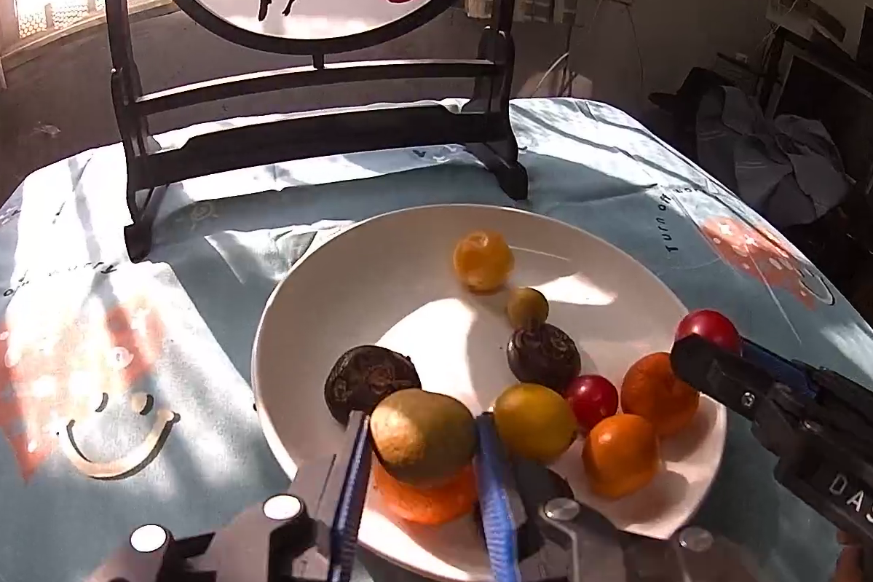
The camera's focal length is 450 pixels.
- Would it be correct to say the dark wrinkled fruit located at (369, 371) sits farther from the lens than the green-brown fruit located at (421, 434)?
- Yes.
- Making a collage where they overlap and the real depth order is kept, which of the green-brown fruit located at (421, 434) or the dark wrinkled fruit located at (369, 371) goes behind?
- The dark wrinkled fruit.
